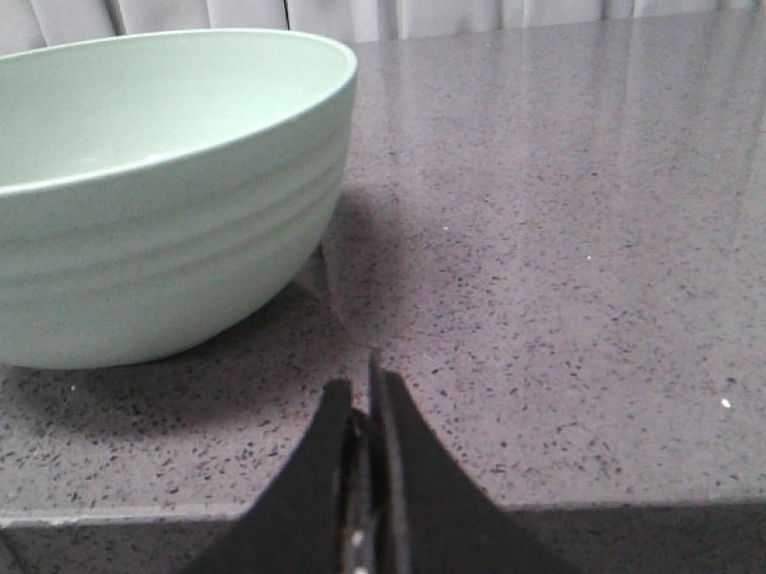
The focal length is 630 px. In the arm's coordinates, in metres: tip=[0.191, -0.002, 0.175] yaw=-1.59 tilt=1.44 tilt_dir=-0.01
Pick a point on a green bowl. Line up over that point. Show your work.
Green bowl: pixel (143, 206)
Where the gripper would land: below the picture
Error right in the picture ≈ -0.054 m
Error up in the picture ≈ 0.058 m
Picture right, in the arm's axes = (cos(yaw), sin(yaw)) = (cos(-1.59), sin(-1.59)) = (-0.019, -1.000)
Picture up, in the arm's axes = (-sin(yaw), cos(yaw)) = (1.000, -0.019)
Move = error right · picture right + error up · picture up = -0.054 · (-0.019, -1.000) + 0.058 · (1.000, -0.019) = (0.059, 0.053) m
Goal = tip + move = (0.191, -0.002) + (0.059, 0.053) = (0.250, 0.051) m
Distance to move = √(0.059² + 0.053²) = 0.079 m
Lined up to begin with (within 0.02 m)? 0.079 ≥ 0.02, so no
